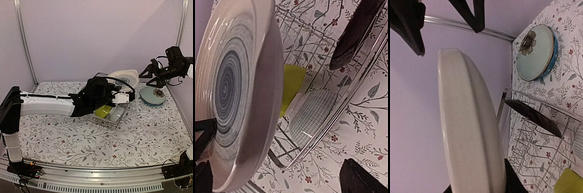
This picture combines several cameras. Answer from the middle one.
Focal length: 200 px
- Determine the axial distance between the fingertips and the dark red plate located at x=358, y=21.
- Something like 0.140 meters.
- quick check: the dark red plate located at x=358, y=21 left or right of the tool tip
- Hmm, right.
